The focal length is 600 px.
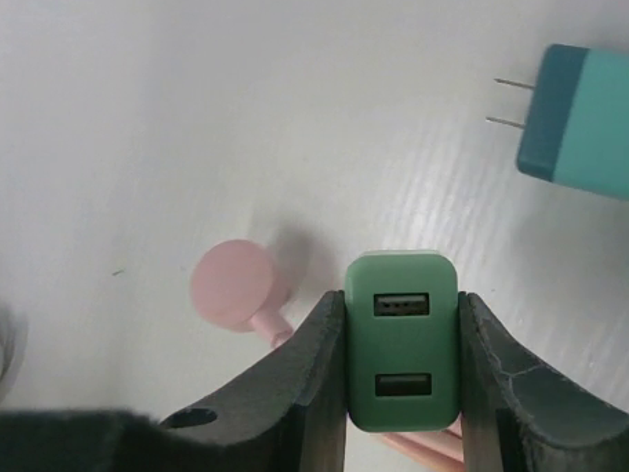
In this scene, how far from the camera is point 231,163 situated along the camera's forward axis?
0.284 m

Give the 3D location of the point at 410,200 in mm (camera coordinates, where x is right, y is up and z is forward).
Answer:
(38, 14, 231)

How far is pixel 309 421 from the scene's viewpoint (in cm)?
7.8

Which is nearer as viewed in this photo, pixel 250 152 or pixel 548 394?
pixel 548 394

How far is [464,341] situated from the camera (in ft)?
0.371

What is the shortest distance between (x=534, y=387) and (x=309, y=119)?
0.622ft

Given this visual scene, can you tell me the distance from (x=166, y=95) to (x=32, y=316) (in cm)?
17.6

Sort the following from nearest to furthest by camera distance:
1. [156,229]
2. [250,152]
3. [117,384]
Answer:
1. [250,152]
2. [156,229]
3. [117,384]

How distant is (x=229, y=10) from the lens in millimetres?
275

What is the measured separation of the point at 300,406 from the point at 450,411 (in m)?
0.063

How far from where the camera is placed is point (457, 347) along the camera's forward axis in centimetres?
12.8

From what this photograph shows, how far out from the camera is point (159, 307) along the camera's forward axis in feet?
1.064

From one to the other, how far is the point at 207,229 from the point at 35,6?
0.170m

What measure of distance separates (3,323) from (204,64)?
23.5 cm

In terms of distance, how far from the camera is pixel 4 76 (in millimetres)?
379

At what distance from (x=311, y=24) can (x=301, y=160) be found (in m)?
0.056

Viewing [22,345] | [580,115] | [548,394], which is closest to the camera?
[548,394]

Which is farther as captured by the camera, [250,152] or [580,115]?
[250,152]

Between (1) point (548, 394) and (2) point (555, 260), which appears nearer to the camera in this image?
(1) point (548, 394)

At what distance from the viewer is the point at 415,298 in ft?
0.426

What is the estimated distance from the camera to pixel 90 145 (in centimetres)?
34.1

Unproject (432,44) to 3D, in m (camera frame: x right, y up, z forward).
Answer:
(0.044, 0.071, 0.218)

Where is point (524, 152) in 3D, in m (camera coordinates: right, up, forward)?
(0.064, 0.026, 0.175)
